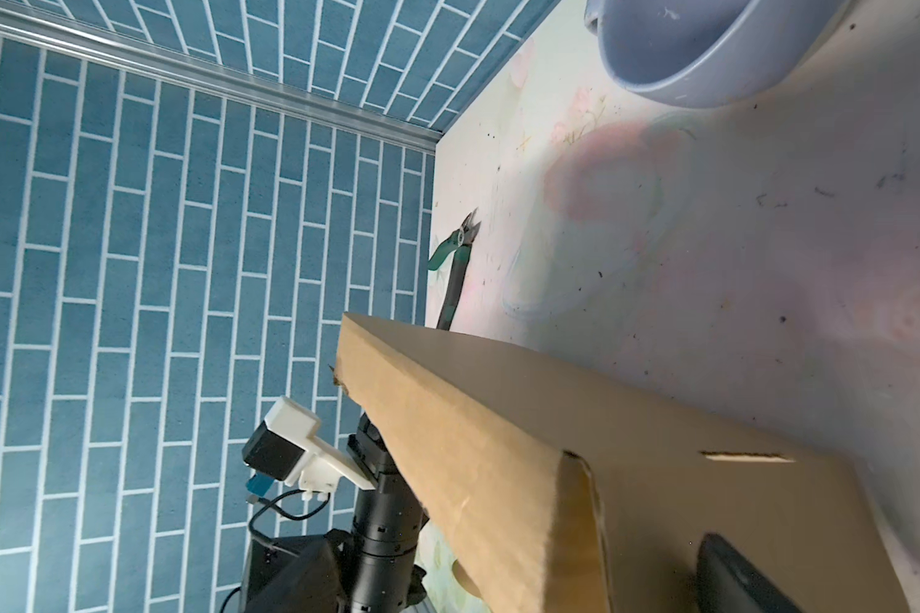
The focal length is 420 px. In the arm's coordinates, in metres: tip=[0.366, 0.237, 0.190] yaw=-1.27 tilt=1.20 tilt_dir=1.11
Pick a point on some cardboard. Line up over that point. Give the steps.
Cardboard: at (575, 480)
Spot straight below the gripper: (520, 553)
Offset right in the image ≈ 0.014 m
Offset up in the image ≈ 0.015 m
Image right, in the arm's axes = (cos(yaw), sin(yaw)) = (cos(-1.27), sin(-1.27)) = (0.296, -0.955)
Image up, in the arm's axes = (-sin(yaw), cos(yaw)) = (0.955, 0.296)
Move = offset right · image right + offset up · image up = 0.014 · (0.296, -0.955) + 0.015 · (0.955, 0.296) = (0.018, -0.009) m
New position = tip + move = (0.366, 0.237) + (0.018, -0.009) = (0.384, 0.228) m
Distance to move = √(0.018² + (-0.009)²) = 0.02012 m
Lined up before the move (within 0.02 m)? 0.02012 ≥ 0.02, so no
